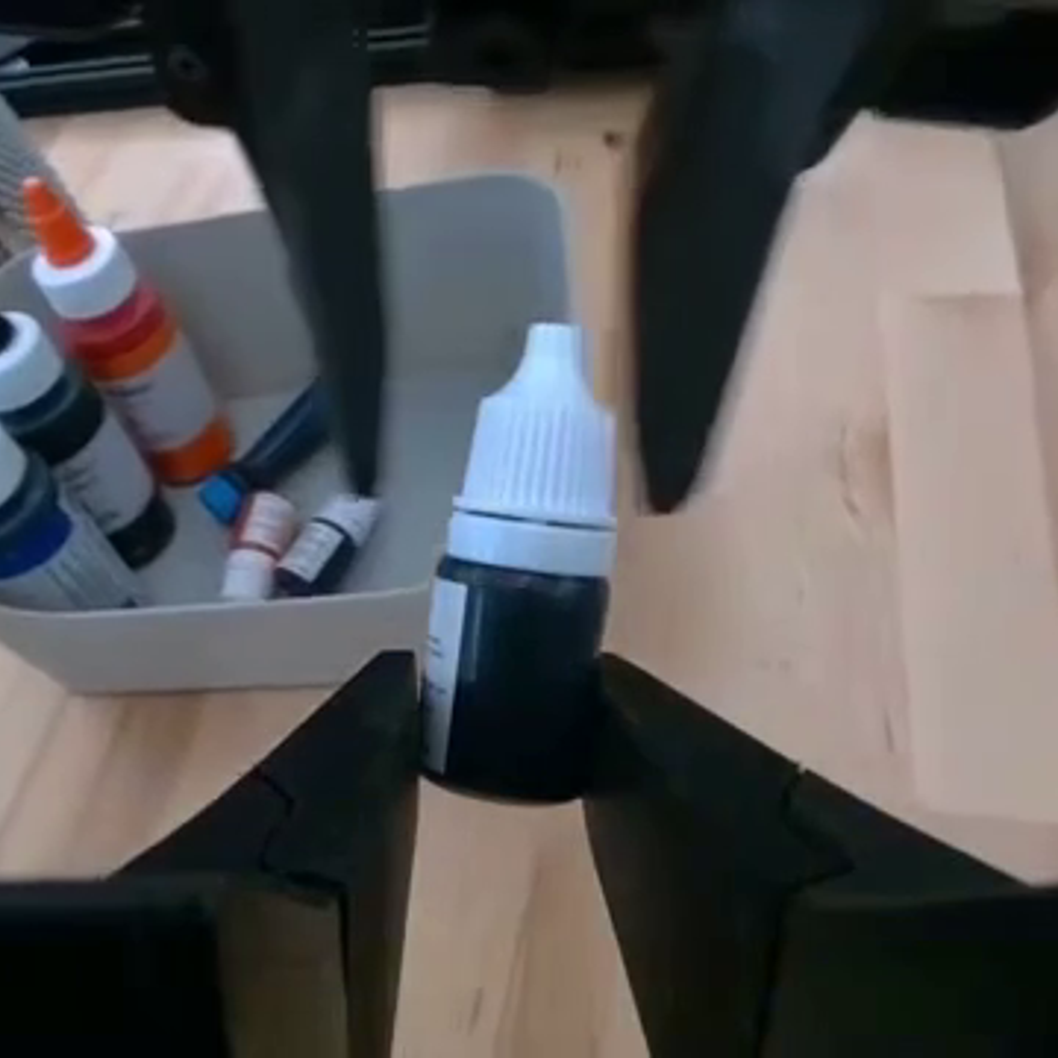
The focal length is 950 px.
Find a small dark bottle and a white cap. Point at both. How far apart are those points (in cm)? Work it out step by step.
Small dark bottle: pixel (10, 371), depth ≈ 26.7 cm
White cap: pixel (89, 289), depth ≈ 28.4 cm
Gap across the image ≈ 3.2 cm
Depth gap = 28.4 - 26.7 = 1.7 cm
Total distance = sqrt(gap across the image^2 + depth gap^2) = sqrt(3.2^2 + 1.7^2) = 3.6 cm
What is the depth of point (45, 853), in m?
0.283
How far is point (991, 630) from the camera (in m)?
0.264
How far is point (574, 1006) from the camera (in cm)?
23.1
